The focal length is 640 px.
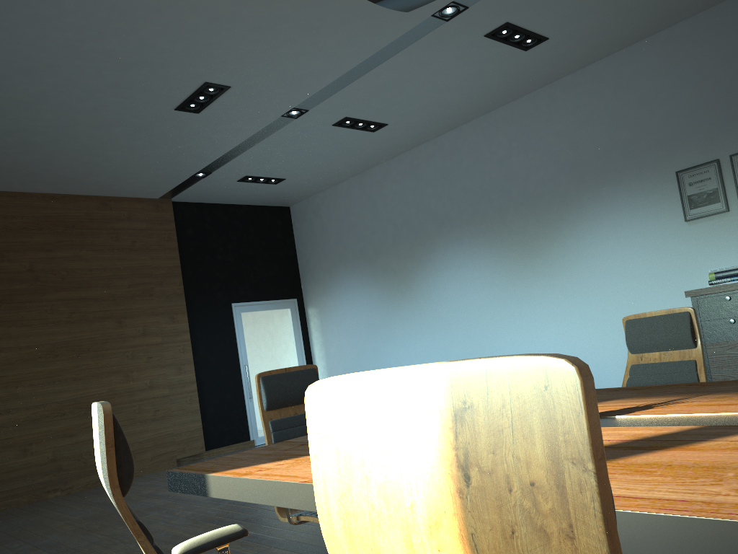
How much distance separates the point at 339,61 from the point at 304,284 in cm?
522

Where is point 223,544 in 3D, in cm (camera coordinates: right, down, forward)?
(-43, 70, 188)

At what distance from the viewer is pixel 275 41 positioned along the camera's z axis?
5142mm

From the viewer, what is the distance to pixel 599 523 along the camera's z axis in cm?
52

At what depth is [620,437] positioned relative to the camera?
1.79 meters

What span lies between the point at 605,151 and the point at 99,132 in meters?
5.13

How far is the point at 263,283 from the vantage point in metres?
10.1

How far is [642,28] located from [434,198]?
3138 millimetres

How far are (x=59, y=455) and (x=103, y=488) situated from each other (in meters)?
0.66

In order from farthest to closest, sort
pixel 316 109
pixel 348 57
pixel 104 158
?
pixel 104 158 → pixel 316 109 → pixel 348 57

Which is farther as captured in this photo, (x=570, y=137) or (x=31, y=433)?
(x=31, y=433)

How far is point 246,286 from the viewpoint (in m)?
9.85

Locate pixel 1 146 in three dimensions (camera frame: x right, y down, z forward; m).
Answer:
(-3.67, -1.60, 6.38)

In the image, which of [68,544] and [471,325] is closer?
[68,544]

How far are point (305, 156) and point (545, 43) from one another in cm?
336

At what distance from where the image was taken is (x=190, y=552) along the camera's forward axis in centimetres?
183

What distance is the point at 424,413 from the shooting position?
0.66 meters

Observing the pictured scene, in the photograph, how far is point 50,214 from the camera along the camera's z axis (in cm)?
801

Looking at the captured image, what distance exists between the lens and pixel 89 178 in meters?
7.72

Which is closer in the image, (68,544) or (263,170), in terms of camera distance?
(68,544)

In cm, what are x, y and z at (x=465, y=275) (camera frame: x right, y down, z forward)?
(121, -39, 801)

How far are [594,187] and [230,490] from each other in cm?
562

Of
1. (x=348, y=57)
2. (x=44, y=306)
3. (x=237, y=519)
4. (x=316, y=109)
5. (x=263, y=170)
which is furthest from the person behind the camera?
(x=263, y=170)
